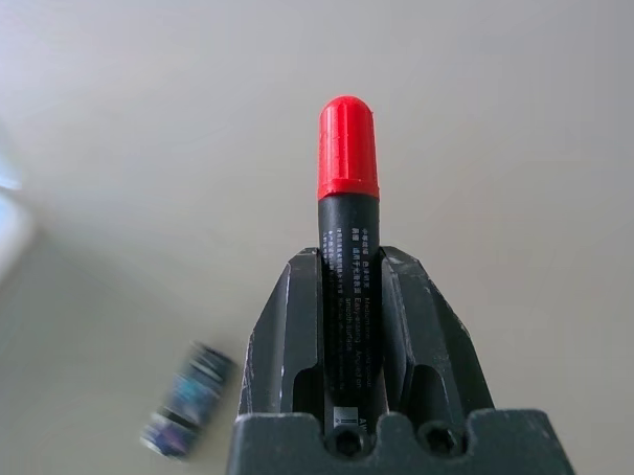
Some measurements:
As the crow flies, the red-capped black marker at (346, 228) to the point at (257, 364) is 4.5 cm.
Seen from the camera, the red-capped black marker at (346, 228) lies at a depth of 11.1 cm.
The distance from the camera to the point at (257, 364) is 8.1 cm.
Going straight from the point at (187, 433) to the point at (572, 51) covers 32.8 cm.
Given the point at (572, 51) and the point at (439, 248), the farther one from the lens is the point at (572, 51).
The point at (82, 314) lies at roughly 19.7 cm from the camera.
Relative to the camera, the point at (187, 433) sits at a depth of 16.5 cm.
